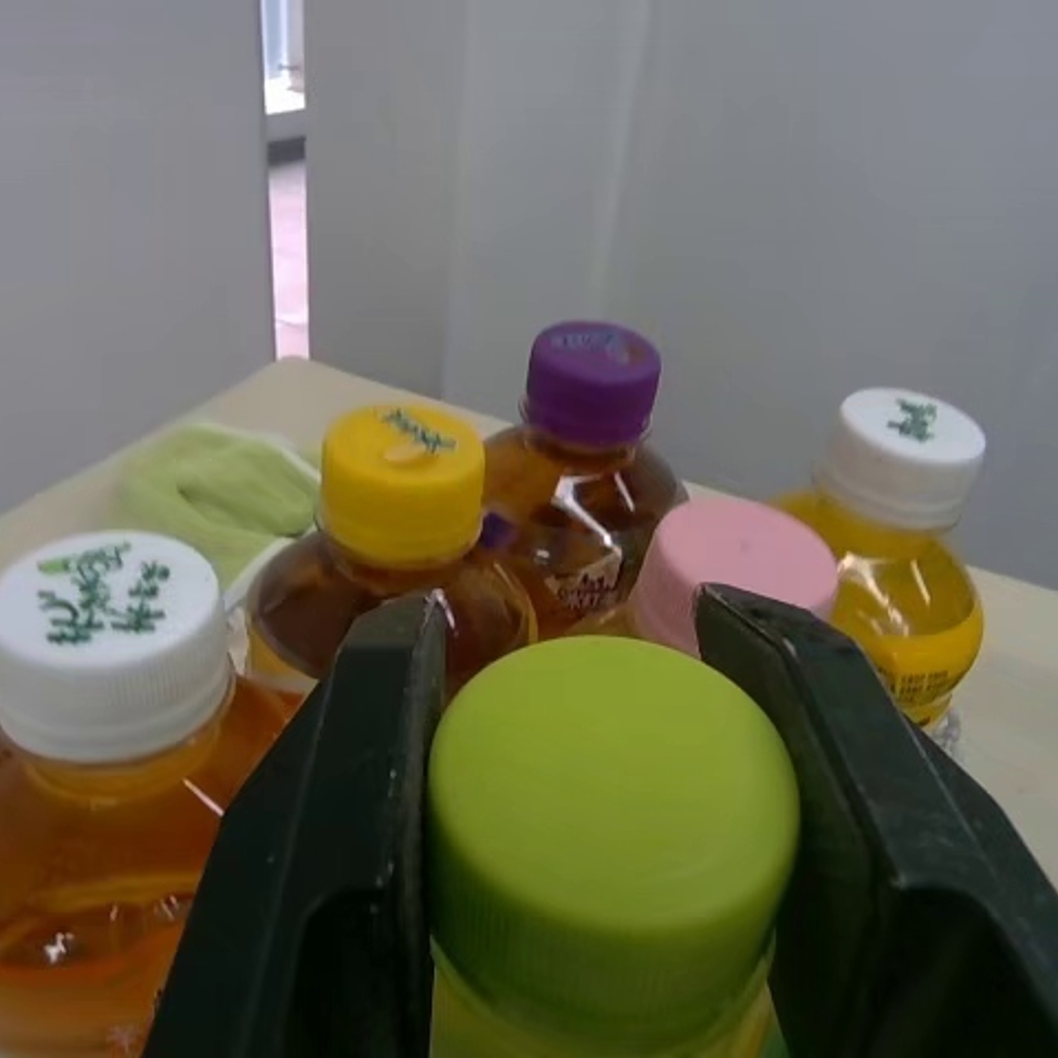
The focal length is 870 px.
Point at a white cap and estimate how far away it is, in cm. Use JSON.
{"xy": [109, 633], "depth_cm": 11.1}
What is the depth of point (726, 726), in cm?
7.4
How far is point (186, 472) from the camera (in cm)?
59.5
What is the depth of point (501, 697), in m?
0.077
